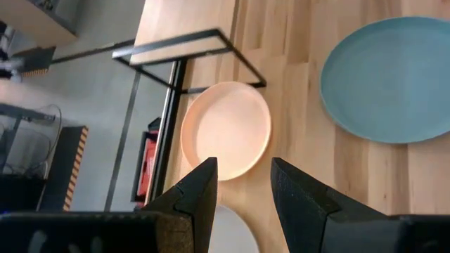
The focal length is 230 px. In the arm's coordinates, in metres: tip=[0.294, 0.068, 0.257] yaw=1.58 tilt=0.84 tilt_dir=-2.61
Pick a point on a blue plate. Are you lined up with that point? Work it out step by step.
Blue plate: at (384, 77)
Spot straight below the gripper: (325, 196)
Error right in the image ≈ 0.105 m
Error up in the image ≈ 0.162 m
Image right, in the arm's axes = (cos(yaw), sin(yaw)) = (cos(1.58), sin(1.58)) = (-0.009, 1.000)
Image up, in the arm's axes = (-sin(yaw), cos(yaw)) = (-1.000, -0.009)
Move = error right × image right + error up × image up = 0.105 × (-0.009, 1.000) + 0.162 × (-1.000, -0.009) = (-0.163, 0.104) m
New position = tip + move = (0.294, 0.068) + (-0.163, 0.104) = (0.131, 0.172) m
Distance to move = √((-0.163)² + 0.104²) = 0.193 m
Lined up (within 0.02 m)? 0.193 ≥ 0.02, so no
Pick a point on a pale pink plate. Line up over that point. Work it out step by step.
Pale pink plate: at (226, 127)
Spot straight below the gripper: (325, 196)
Error right in the image ≈ -0.160 m
Error up in the image ≈ 0.133 m
Image right, in the arm's axes = (cos(yaw), sin(yaw)) = (cos(1.58), sin(1.58)) = (-0.009, 1.000)
Image up, in the arm's axes = (-sin(yaw), cos(yaw)) = (-1.000, -0.009)
Move = error right × image right + error up × image up = -0.160 × (-0.009, 1.000) + 0.133 × (-1.000, -0.009) = (-0.132, -0.161) m
New position = tip + move = (0.294, 0.068) + (-0.132, -0.161) = (0.162, -0.093) m
Distance to move = √((-0.132)² + (-0.161)²) = 0.208 m
Lined up before the move (within 0.02 m)? 0.208 ≥ 0.02, so no
